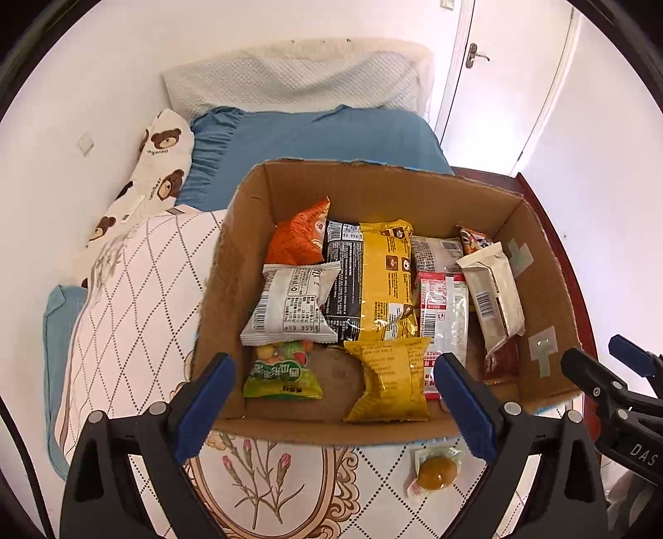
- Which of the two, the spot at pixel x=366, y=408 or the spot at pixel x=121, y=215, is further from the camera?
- The spot at pixel x=121, y=215
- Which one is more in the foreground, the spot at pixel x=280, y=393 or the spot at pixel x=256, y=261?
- The spot at pixel x=280, y=393
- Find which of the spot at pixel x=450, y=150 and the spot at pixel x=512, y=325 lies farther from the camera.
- The spot at pixel x=450, y=150
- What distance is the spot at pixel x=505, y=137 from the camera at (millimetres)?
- 1366 millimeters
